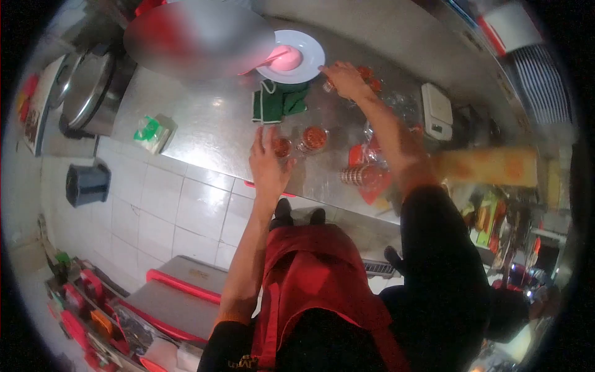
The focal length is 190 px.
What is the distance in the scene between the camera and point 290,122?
1.743ft

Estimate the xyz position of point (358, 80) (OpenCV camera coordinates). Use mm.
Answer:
(160, -261, 396)

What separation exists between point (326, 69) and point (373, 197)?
0.410m

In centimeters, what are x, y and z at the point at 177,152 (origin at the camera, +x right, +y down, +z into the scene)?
(-35.1, -10.5, 49.6)

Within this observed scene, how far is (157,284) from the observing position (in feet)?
2.629

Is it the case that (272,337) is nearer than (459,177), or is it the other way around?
(272,337)

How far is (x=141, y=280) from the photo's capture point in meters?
1.214

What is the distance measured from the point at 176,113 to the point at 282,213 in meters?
1.019

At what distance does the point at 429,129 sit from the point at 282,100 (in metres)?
0.551

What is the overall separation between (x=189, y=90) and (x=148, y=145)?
0.759 ft

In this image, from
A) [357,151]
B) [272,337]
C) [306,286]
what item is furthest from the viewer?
[357,151]

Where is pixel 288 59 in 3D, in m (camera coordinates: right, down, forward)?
(-0.017, -0.390, 0.490)

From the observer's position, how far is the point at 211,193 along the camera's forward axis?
4.524 ft

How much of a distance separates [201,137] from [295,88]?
31.1 cm

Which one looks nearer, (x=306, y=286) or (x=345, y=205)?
(x=306, y=286)

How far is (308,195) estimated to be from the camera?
1.825 ft

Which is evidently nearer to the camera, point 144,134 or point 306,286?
point 306,286

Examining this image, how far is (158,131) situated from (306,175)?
464 millimetres

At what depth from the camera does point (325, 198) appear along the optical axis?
564 mm

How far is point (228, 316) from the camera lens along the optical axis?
0.270 metres

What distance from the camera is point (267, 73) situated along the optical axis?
49.9cm

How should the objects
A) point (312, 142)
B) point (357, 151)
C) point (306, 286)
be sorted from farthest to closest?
point (357, 151) > point (312, 142) > point (306, 286)

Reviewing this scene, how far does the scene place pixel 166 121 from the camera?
48.6 centimetres
